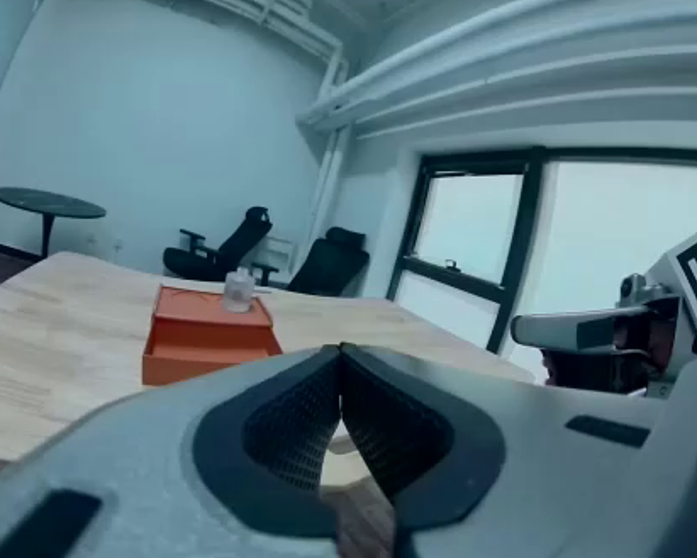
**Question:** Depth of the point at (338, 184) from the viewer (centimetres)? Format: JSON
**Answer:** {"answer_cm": 241}

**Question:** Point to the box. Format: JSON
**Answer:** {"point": [207, 331]}

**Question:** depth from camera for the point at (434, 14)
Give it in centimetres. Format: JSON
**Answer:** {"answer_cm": 138}

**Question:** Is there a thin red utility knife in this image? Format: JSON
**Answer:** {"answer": false}

